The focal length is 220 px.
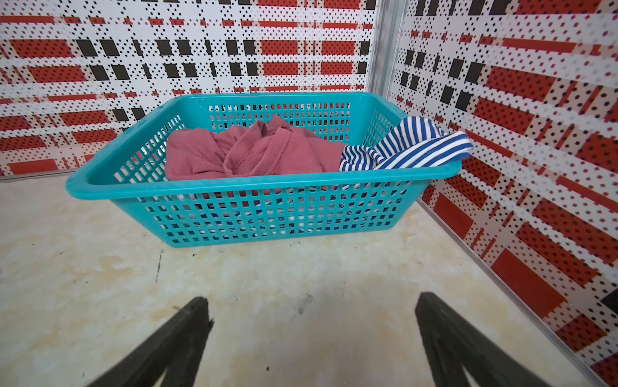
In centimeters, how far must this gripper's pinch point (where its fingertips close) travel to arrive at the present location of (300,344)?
11.8

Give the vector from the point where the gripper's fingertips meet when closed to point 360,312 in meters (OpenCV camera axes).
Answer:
(0.049, 0.059, 0.114)

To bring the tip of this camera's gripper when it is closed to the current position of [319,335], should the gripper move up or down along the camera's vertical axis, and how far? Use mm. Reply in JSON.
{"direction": "down", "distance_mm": 69}

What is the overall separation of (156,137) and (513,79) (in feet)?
1.43

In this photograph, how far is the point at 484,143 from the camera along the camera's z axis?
0.29 metres

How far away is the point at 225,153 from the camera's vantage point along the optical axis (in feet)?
0.98

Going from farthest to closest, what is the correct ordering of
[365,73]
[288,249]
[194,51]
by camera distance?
[365,73], [194,51], [288,249]

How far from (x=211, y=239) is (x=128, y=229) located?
0.428 ft

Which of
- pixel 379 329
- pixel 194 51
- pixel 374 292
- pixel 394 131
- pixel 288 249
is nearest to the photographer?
pixel 379 329

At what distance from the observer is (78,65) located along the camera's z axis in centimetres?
35.0

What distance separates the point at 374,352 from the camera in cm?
18.4

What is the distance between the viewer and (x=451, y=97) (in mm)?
323

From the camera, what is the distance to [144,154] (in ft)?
0.85

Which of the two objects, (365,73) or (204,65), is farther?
(365,73)

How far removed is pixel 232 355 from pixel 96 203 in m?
0.32

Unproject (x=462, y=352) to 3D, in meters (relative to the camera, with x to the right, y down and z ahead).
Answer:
(0.051, 0.050, 0.072)

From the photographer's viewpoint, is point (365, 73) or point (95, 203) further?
point (365, 73)

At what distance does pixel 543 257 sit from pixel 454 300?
0.12 meters

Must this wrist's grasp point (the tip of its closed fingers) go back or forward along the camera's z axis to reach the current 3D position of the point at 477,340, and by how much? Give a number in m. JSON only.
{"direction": "back", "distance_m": 0.026}

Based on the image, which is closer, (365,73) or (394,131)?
(394,131)

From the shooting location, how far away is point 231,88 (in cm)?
42.8

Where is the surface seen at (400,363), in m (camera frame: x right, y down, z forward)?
(0.075, 0.132, 0.178)

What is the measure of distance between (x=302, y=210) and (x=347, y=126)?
0.25 meters

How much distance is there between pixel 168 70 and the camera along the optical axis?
385mm

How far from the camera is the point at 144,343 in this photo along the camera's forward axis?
76mm

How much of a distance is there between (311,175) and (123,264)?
23.6 cm

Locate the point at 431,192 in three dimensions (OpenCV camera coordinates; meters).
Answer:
(0.219, 0.003, 0.392)
